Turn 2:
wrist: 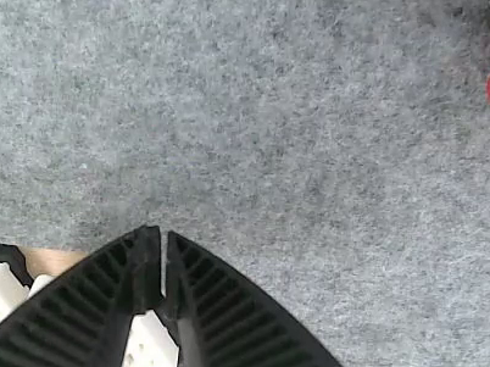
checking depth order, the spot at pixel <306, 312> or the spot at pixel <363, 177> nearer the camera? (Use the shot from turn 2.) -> The spot at pixel <363, 177>
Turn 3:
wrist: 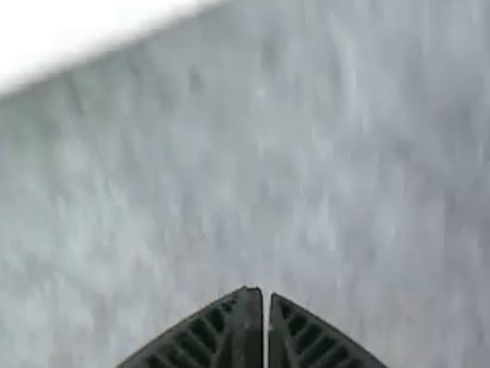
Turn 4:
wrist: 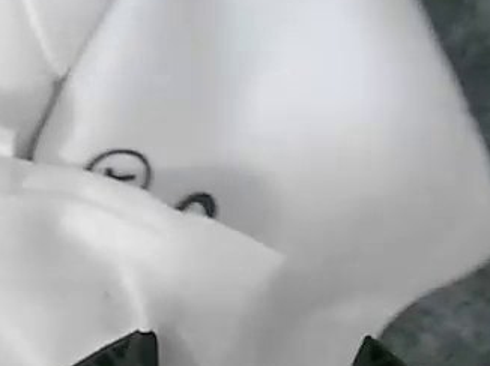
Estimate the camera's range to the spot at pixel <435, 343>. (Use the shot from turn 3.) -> 21.8 centimetres
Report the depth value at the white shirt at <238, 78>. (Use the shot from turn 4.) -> 12.5 centimetres
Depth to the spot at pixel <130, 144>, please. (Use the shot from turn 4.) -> 12.9 centimetres
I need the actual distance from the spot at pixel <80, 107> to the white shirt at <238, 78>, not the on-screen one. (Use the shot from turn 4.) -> 3.0 centimetres
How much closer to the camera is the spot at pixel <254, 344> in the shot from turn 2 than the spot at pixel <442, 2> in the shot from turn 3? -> 9.6 centimetres
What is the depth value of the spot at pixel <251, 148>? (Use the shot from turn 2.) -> 20.3 centimetres
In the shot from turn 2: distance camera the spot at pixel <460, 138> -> 20.1 centimetres
